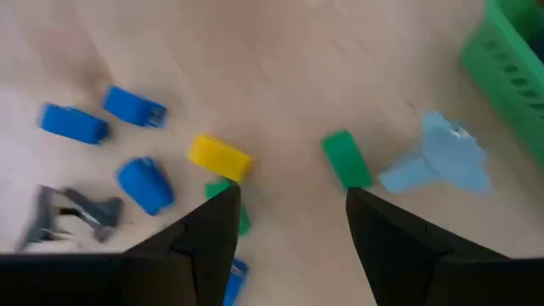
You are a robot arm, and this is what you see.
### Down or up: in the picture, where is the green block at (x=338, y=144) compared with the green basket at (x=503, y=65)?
down

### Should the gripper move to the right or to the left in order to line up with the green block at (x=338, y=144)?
right

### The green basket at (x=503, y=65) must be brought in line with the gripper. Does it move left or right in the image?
left

